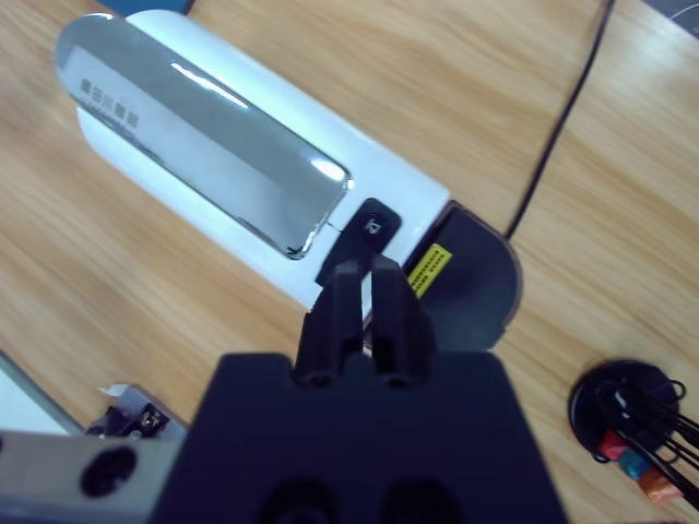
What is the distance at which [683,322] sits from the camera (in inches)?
13.08

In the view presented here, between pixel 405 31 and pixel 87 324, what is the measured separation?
530 millimetres

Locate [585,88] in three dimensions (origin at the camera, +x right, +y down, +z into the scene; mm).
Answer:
(236, -196, 331)

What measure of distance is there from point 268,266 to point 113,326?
0.380m

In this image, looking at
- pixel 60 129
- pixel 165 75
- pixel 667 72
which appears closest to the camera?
pixel 165 75

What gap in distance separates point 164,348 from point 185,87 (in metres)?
0.353

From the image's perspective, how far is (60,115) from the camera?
409 mm

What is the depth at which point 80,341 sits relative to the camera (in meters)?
0.426

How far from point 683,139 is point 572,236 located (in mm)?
147

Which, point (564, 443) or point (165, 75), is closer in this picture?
point (165, 75)

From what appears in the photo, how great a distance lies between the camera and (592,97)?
0.331m

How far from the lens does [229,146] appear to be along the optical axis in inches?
6.01

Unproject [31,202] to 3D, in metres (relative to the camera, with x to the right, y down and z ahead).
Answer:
(-0.440, -0.102, 0.424)

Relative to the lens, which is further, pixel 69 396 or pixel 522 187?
pixel 69 396

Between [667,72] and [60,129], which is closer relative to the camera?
[667,72]

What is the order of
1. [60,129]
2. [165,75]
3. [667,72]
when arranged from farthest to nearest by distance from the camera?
[60,129]
[667,72]
[165,75]

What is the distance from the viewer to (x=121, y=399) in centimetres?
41.3

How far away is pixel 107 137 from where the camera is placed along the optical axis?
0.559 feet

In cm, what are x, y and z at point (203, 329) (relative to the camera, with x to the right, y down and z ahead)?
(-19.2, 6.4, 40.2)

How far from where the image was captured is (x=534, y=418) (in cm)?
35.8

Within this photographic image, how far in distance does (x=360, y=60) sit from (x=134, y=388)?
48.1 cm

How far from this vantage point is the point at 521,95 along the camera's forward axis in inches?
13.40

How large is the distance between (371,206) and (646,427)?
1.266ft
